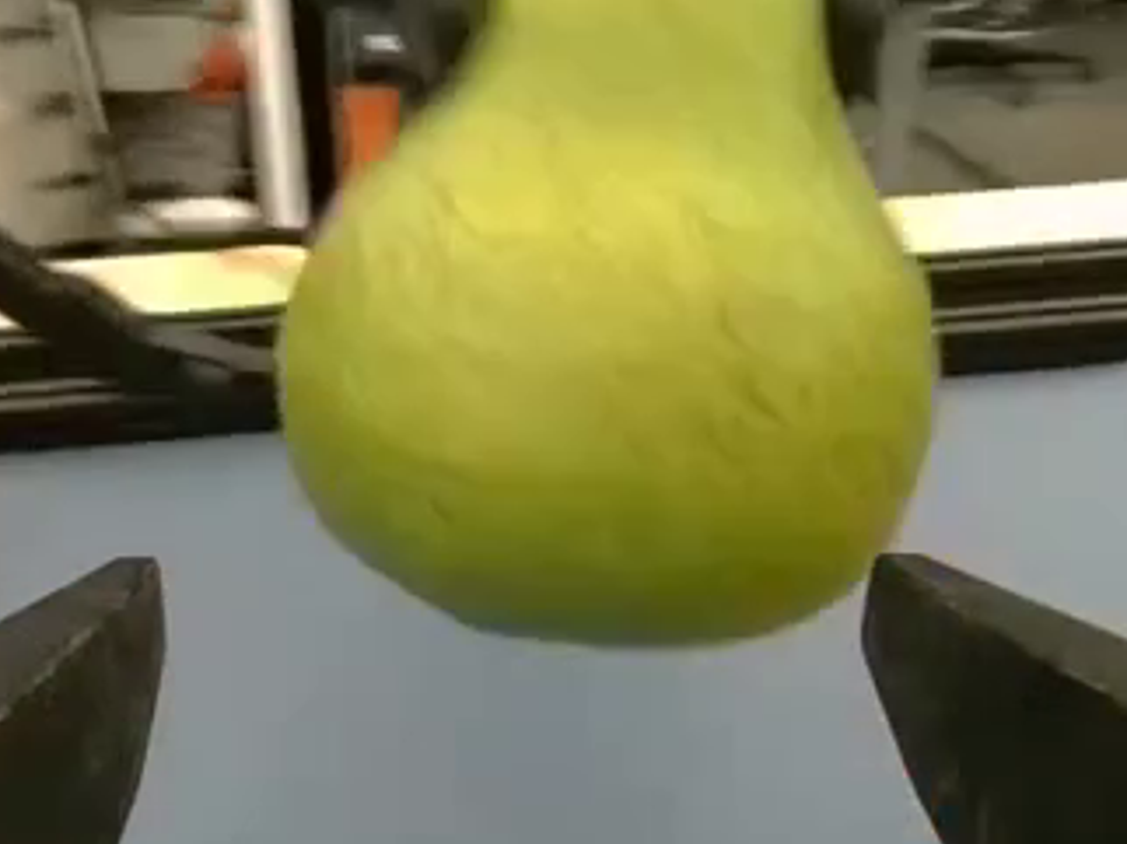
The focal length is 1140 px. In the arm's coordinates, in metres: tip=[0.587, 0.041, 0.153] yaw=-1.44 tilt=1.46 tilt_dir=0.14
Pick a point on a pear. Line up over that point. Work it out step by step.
Pear: pixel (628, 295)
Going straight down, the gripper lands: below the image
Gap right in the image ≈ 0.014 m
Gap up in the image ≈ 0.014 m
Image right, in the arm's axes = (cos(yaw), sin(yaw)) = (cos(-1.44), sin(-1.44)) = (0.130, -0.991)
Image up, in the arm's axes = (-sin(yaw), cos(yaw)) = (0.991, 0.130)
Move = gap right × image right + gap up × image up = 0.014 × (0.130, -0.991) + 0.014 × (0.991, 0.130) = (0.016, -0.012) m
New position = tip + move = (0.587, 0.041) + (0.016, -0.012) = (0.603, 0.029) m
Length of the move = √(0.016² + (-0.012)²) = 0.02000 m
Lined up already (within 0.02 m)? 0.02000 ≥ 0.02, so no
